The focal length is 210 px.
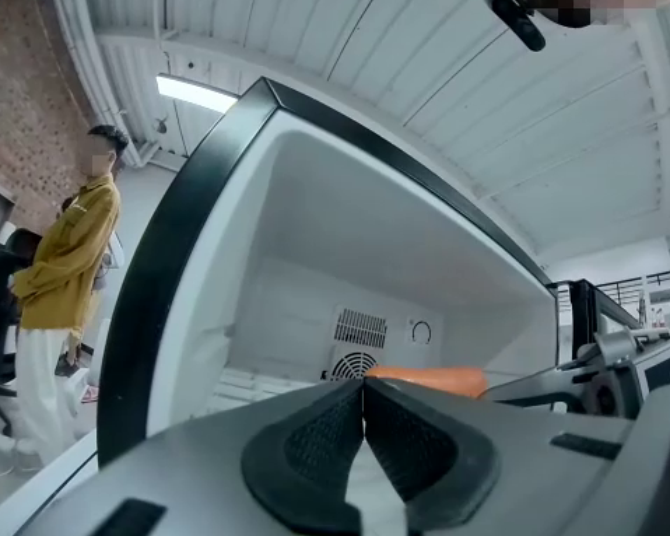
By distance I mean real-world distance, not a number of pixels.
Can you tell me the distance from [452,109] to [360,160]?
187.9cm

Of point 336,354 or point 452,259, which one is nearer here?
point 452,259

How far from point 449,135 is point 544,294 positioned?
1.89 meters

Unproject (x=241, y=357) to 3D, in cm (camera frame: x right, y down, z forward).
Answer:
(-11.8, 11.0, 24.3)

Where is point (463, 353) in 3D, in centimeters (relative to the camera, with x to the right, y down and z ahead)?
(21.9, 14.7, 30.6)

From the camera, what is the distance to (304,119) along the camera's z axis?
0.10m

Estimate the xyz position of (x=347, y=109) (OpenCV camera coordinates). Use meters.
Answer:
(0.069, -1.186, 1.380)

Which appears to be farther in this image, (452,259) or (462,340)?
(462,340)

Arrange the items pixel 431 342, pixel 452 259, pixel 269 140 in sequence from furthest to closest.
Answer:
pixel 431 342
pixel 452 259
pixel 269 140

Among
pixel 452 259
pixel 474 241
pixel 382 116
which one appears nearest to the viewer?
pixel 474 241

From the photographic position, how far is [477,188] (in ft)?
6.12

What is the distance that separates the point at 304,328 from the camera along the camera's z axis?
28.1 centimetres

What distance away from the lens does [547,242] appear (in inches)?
87.12

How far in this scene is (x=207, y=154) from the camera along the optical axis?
0.261 ft

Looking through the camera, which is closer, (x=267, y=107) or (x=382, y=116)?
(x=267, y=107)

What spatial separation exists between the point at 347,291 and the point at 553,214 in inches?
120.22

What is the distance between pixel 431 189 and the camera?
0.13 metres

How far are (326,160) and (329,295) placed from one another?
21.4 centimetres

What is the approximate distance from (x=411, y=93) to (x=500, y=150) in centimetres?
94.0

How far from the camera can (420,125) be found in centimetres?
150.7

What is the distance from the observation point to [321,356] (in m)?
0.28

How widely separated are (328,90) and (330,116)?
1728mm

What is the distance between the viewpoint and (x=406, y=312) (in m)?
0.35
